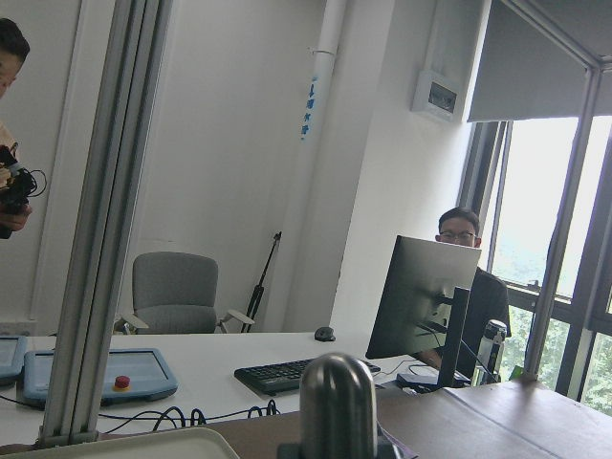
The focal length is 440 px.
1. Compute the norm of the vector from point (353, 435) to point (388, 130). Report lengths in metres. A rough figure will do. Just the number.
2.5
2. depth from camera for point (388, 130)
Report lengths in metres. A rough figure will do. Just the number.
2.5
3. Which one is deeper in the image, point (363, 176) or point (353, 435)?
point (363, 176)
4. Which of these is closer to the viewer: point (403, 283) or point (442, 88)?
point (403, 283)
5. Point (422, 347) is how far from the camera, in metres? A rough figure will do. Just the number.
1.3
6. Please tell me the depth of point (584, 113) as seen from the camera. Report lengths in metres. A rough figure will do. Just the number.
1.3
